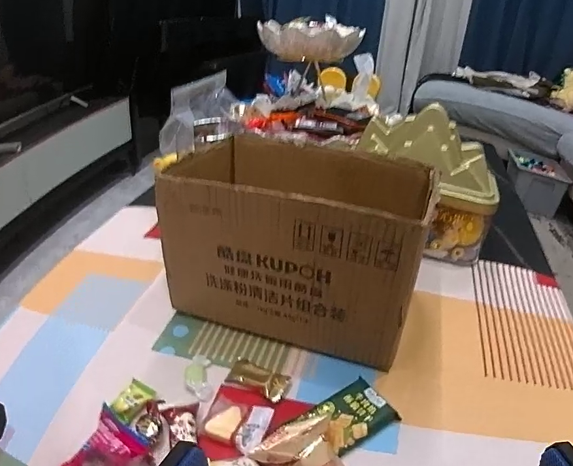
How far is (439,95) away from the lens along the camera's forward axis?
1843mm

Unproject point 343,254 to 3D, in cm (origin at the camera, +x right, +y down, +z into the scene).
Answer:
(4.2, 1.6, 29.7)

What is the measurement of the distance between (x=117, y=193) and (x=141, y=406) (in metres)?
1.606

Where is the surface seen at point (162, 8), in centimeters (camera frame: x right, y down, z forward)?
(-75.9, -129.7, 197.6)

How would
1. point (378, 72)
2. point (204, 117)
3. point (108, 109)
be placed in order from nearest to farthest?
point (204, 117) → point (108, 109) → point (378, 72)

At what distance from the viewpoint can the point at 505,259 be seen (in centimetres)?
51.7

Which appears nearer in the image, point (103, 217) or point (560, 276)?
point (560, 276)

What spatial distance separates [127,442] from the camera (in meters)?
0.251

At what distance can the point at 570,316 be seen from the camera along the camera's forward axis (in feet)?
1.340

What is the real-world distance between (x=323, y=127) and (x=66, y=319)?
44.9 centimetres

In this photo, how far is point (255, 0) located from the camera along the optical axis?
8.480ft

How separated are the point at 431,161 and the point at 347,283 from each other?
0.239 metres

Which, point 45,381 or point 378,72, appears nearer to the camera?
point 45,381

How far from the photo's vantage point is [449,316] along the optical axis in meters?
0.409

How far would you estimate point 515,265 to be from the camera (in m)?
0.507

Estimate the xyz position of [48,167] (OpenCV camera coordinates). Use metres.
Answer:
(-0.913, -0.295, 1.339)

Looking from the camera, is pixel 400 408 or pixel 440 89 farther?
pixel 440 89

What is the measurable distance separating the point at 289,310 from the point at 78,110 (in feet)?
5.697

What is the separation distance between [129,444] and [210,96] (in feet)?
2.135

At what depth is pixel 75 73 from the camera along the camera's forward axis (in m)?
1.655

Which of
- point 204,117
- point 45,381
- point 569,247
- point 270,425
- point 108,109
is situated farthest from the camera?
point 108,109

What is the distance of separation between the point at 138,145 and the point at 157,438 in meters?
1.828

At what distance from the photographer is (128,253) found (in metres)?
0.524
